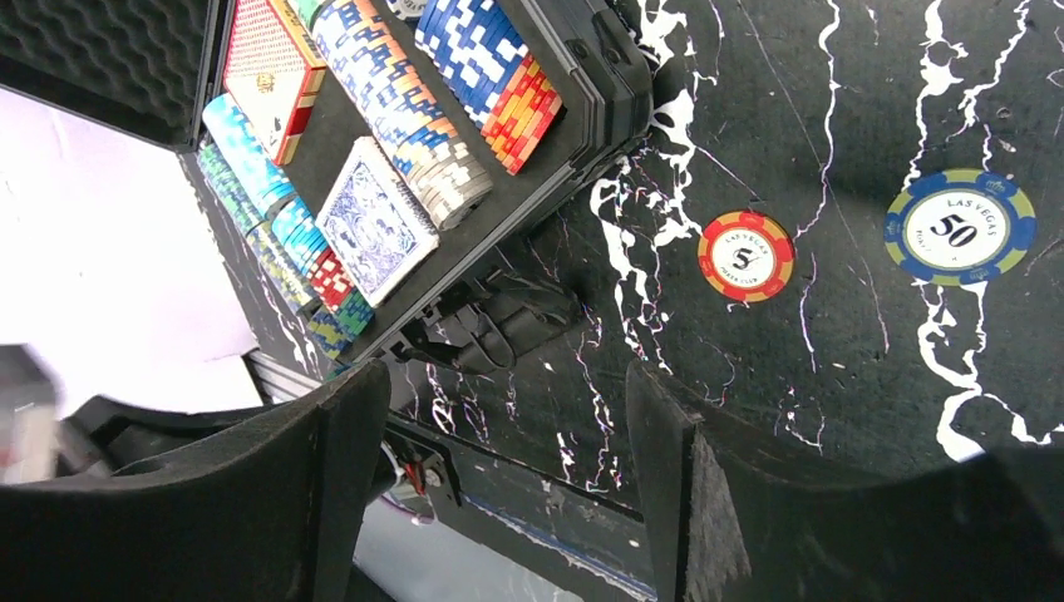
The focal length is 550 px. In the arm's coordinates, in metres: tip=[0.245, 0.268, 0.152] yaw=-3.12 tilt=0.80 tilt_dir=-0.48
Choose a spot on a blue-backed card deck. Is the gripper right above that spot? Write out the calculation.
Blue-backed card deck: at (374, 222)
Spot straight below the gripper: (711, 235)
Error right in the image: about -0.162 m
Error up in the image: about -0.018 m, after correcting for the viewing angle (in raw pixels, the point is above the landing spot)
Image right, in the arm's axes = (cos(yaw), sin(yaw)) = (cos(-3.12), sin(-3.12)) = (-1.000, -0.022)
Image up, in the arm's axes = (-sin(yaw), cos(yaw)) = (0.022, -1.000)
Move = error right * image right + error up * image up = -0.162 * (-1.000, -0.022) + (-0.018) * (0.022, -1.000) = (0.162, 0.022) m
Goal = tip + move = (0.245, 0.268) + (0.162, 0.022) = (0.407, 0.290) m
Distance to move = sqrt(0.162^2 + 0.022^2) = 0.163 m
Lined up (within 0.02 m)? 0.163 >= 0.02, so no
